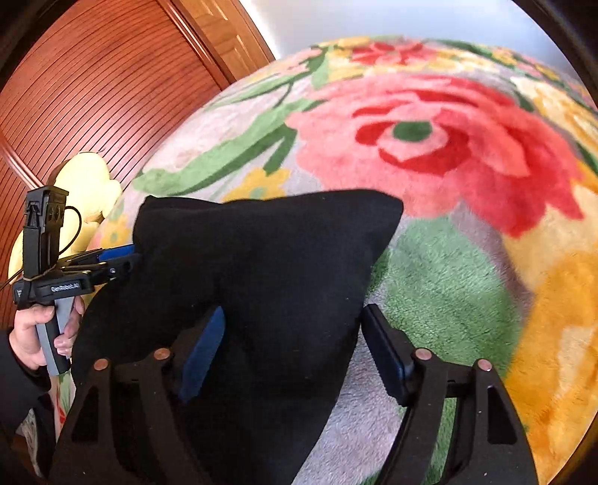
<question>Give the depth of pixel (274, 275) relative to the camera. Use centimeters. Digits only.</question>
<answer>11.7</answer>
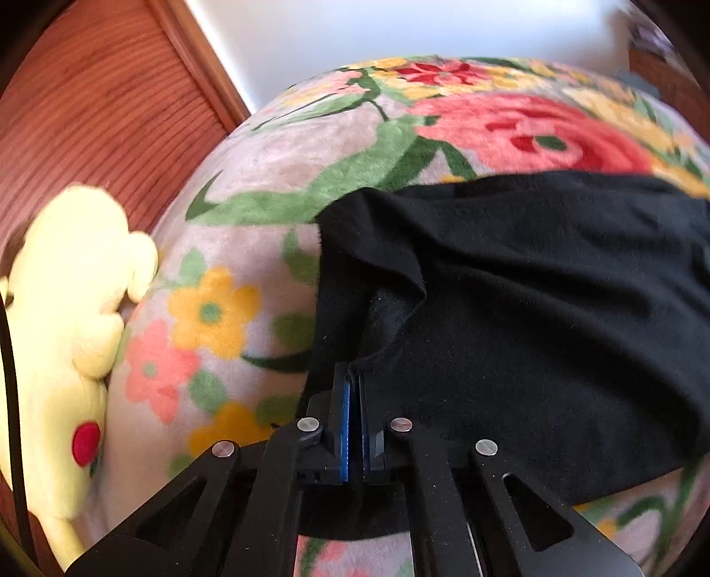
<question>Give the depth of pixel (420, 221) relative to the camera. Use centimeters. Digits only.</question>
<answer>14.4</answer>
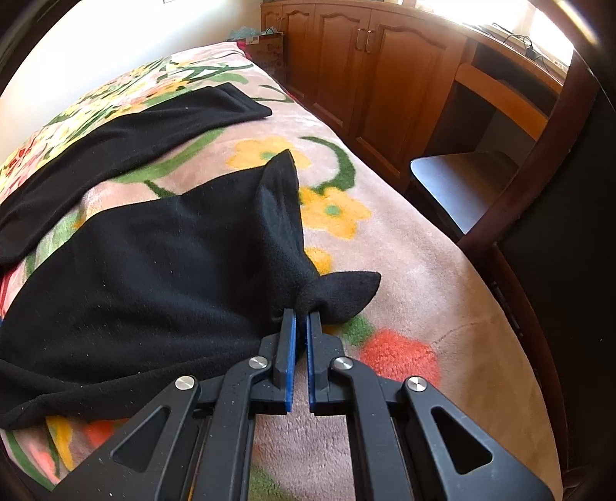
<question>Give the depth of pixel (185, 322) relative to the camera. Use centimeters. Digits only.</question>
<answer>15.1</answer>
